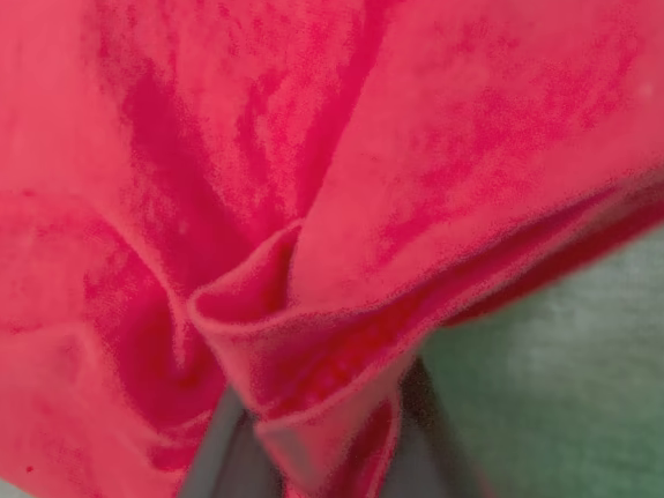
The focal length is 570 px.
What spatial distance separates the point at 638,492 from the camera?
8.6cm

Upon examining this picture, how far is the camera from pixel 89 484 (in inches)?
5.65

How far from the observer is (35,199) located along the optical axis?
146mm

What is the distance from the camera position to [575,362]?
3.52 inches

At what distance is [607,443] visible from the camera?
8.8cm

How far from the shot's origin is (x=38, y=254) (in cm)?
14.7

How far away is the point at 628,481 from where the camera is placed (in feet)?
0.285

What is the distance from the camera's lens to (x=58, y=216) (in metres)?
0.144

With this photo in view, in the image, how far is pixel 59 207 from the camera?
5.59 inches

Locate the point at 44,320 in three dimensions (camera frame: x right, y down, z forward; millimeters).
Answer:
(-74, 18, 142)
